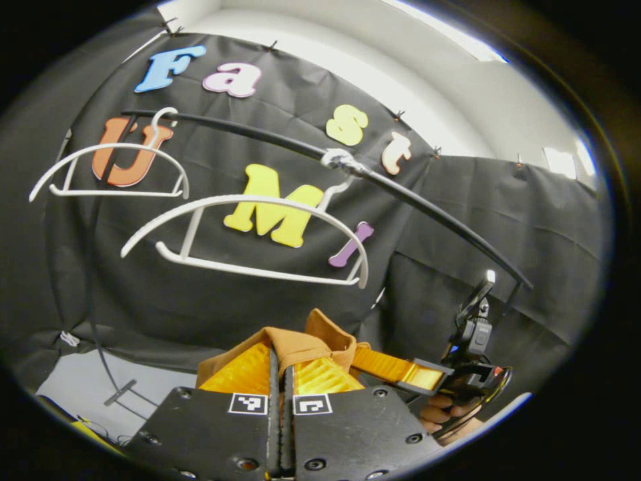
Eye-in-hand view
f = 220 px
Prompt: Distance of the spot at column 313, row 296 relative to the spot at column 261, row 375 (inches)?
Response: 32.6 inches

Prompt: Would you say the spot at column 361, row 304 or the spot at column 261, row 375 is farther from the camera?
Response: the spot at column 361, row 304

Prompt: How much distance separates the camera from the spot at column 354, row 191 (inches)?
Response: 31.9 inches

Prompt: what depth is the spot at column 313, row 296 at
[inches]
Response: 34.8 inches

